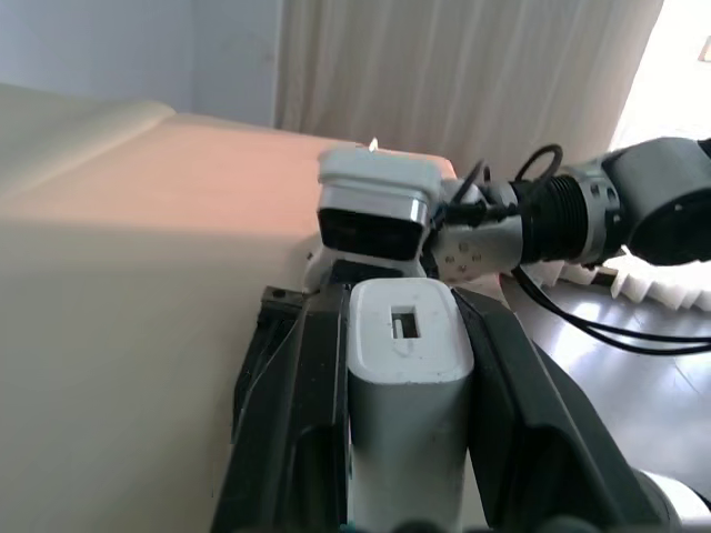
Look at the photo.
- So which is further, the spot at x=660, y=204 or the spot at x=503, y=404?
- The spot at x=660, y=204
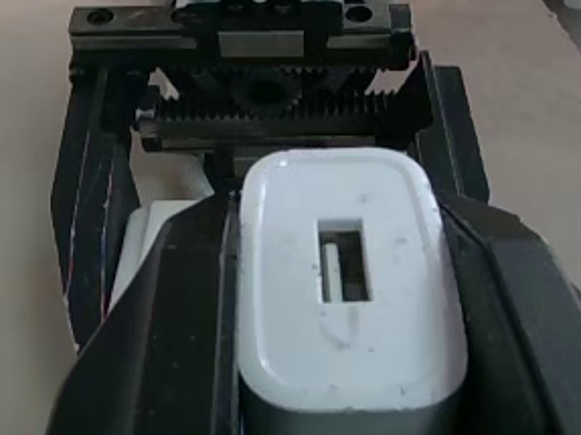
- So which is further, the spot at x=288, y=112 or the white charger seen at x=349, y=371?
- The spot at x=288, y=112
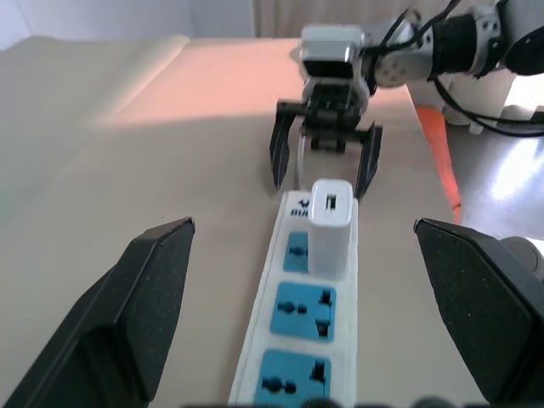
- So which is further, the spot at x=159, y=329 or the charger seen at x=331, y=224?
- The charger seen at x=331, y=224
